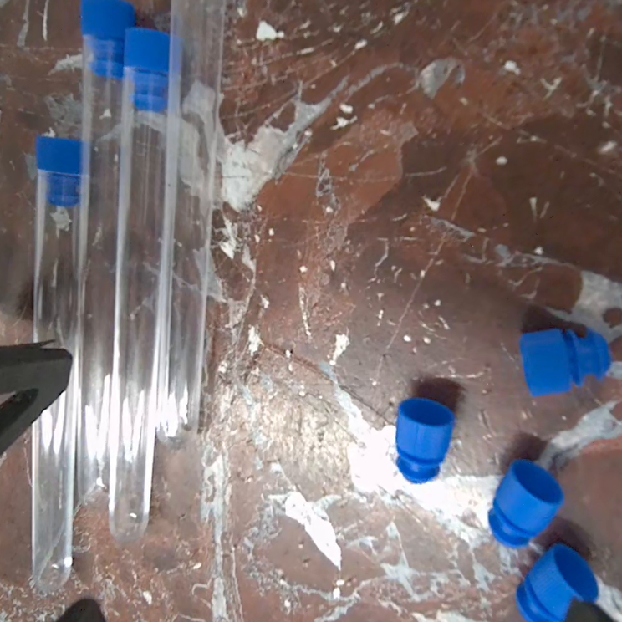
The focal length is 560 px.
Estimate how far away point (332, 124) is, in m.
0.164
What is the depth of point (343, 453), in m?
0.180
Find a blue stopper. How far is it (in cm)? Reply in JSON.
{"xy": [424, 430], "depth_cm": 15.6}
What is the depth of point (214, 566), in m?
0.204
